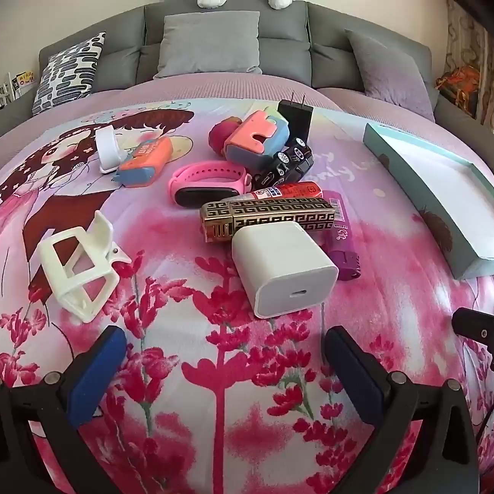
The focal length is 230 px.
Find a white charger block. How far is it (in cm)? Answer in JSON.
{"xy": [285, 271], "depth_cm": 9.5}
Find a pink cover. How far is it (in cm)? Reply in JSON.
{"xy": [226, 84], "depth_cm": 47.4}
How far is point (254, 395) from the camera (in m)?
0.085
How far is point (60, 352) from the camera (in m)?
0.094
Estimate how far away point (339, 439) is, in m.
0.069
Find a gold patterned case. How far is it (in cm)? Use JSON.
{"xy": [222, 218], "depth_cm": 12.1}
